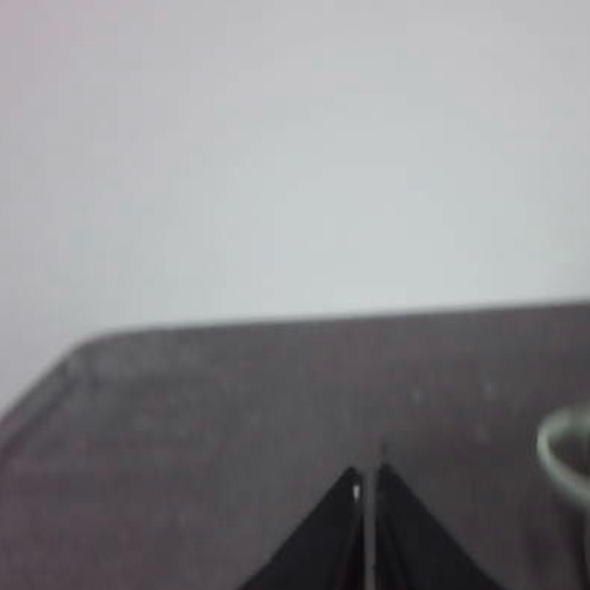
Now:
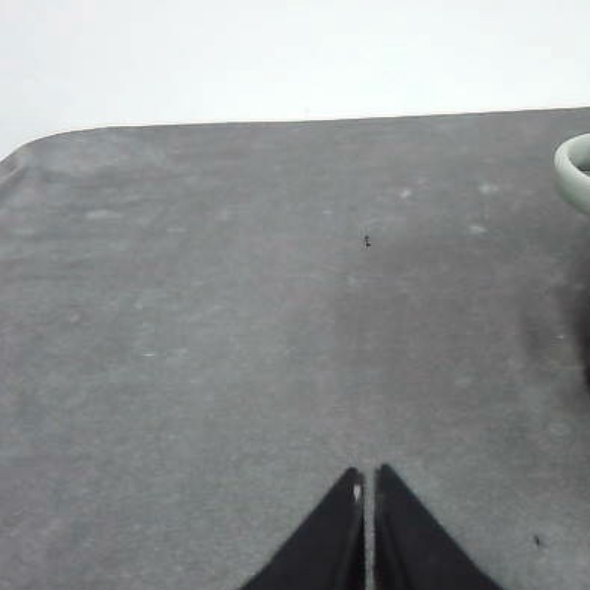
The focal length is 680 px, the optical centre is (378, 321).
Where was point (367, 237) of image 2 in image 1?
[383, 444]
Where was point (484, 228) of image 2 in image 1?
[487, 435]
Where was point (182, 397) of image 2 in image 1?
out of view
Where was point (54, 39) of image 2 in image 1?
[107, 255]
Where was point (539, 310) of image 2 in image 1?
[540, 525]
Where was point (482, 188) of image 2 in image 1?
[485, 390]
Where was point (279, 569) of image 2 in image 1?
on the gripper
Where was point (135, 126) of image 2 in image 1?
[173, 324]
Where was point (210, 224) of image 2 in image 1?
[243, 431]
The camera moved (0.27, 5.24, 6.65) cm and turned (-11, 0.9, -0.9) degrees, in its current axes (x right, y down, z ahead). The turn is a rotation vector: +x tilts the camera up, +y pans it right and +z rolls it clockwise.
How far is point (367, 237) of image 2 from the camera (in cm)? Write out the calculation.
Match in image 1: (383, 444)
Lens distortion: small
With the camera's turn undone = (383, 444) rotated by (11, -0.9, 0.9) degrees = (371, 312)
Parallax in y = 312 - 237 = 75 px
Pixels from centre = 312 - 321 = -9 px
Depth = (focal length * move down - pixels from centre * move ahead) / parallax = (680 * 5.24 - (-9) * 6.65) / 75 = (3563.2 - (-59.85)) / 75 = 3623.05 / 75 = 48.3 cm
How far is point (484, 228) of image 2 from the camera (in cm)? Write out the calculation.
Match in image 1: (487, 435)
Lens distortion: small
With the camera's turn undone = (487, 435) rotated by (11, -0.9, 0.9) degrees = (474, 305)
Parallax in y = 305 - 228 = 77 px
Pixels from centre = 305 - 321 = -16 px
Depth = (focal length * move down - pixels from centre * move ahead) / parallax = (680 * 5.24 - (-16) * 6.65) / 77 = (3563.2 - (-106.4)) / 77 = 3669.6 / 77 = 47.7 cm
